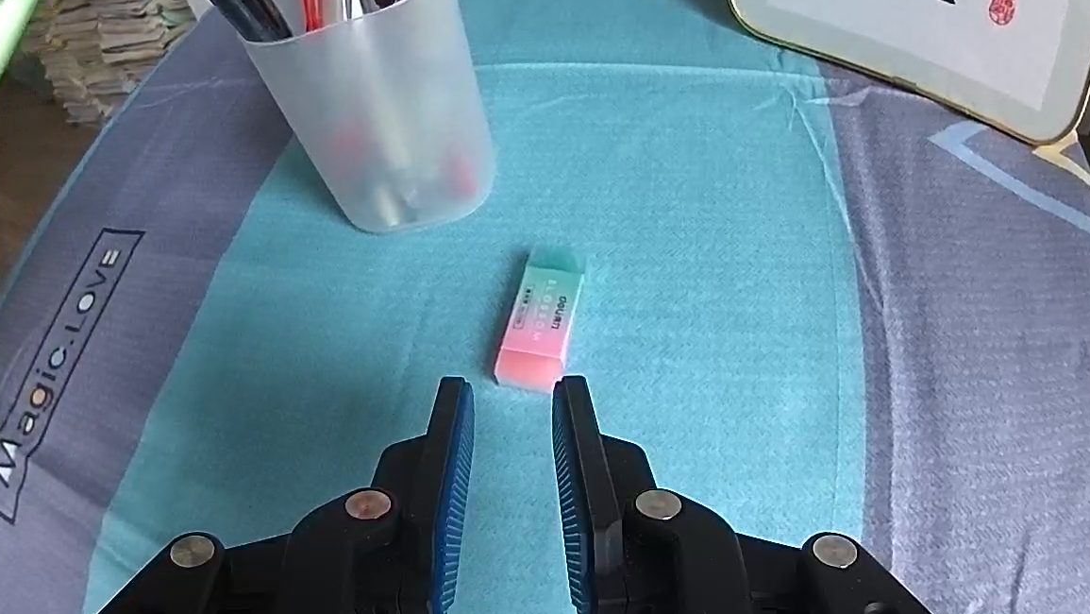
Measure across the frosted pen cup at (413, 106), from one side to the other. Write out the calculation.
True size ≈ 6.4 cm
Edges: (303, 149), (476, 82)
Size in pixels = √((476 - 303)² + (149 - 82)²) = 186 px
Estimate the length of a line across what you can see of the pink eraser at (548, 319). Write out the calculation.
True size ≈ 1.9 cm
Edges: (512, 311), (571, 325)
Size in pixels = √((571 - 512)² + (325 - 311)²) = 61 px
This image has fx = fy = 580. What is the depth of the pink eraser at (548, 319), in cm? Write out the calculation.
Depth = focal length · true size / size in pixels = 580 · 1.9 / 61 = 18.1 cm
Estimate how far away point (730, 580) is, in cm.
6.1
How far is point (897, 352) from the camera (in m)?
0.160
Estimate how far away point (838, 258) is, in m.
0.184
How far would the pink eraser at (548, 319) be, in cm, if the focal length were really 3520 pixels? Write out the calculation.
Depth = focal length · true size / size in pixels = 3520 · 1.9 / 61 = 109.6 cm
